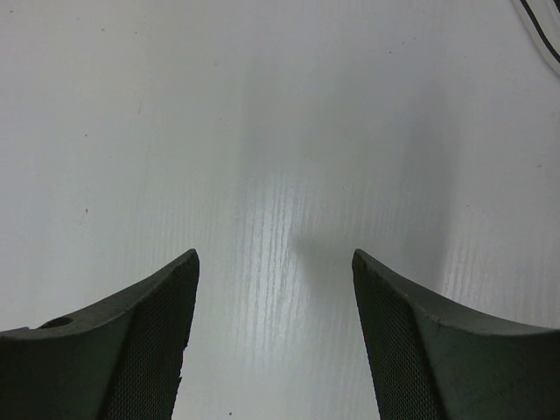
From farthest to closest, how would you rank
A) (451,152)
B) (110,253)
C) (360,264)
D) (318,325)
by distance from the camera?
(110,253) → (318,325) → (451,152) → (360,264)

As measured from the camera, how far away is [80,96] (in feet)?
0.863

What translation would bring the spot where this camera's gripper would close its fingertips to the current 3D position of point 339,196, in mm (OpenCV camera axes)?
(37, -29, 44)

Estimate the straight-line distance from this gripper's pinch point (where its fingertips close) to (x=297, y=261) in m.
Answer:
0.054

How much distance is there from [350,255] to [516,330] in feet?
0.417

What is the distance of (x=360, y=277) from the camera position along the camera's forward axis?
13.2 centimetres

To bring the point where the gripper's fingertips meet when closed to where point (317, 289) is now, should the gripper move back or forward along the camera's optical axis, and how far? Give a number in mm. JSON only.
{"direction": "forward", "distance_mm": 48}

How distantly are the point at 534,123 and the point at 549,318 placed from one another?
9.2cm

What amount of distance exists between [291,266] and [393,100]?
109mm

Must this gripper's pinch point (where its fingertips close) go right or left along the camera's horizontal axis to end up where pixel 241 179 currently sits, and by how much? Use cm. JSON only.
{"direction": "left", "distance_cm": 2.1}

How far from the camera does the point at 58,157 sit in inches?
10.62

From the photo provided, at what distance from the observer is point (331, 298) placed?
19.4 cm

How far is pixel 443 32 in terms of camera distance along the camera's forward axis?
176 mm

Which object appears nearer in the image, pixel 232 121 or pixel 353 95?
pixel 353 95

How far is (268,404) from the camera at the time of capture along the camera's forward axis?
206 millimetres

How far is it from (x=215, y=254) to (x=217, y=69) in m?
0.120

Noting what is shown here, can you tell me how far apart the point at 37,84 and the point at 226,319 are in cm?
24.9

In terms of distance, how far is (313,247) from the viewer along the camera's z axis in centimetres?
19.8

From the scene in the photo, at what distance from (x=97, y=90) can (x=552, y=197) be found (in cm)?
29.6

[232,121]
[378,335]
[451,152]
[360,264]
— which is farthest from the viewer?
[232,121]

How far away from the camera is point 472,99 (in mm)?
171

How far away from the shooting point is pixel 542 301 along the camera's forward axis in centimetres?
15.9

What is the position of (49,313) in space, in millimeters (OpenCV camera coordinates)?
(-183, 82, 271)

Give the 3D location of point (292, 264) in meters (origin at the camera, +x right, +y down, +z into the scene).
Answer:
(0.008, 0.032, 0.202)

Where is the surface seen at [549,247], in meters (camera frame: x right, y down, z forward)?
(0.127, 0.017, 0.159)

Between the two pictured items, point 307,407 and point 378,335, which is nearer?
point 378,335

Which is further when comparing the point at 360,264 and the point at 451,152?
the point at 451,152
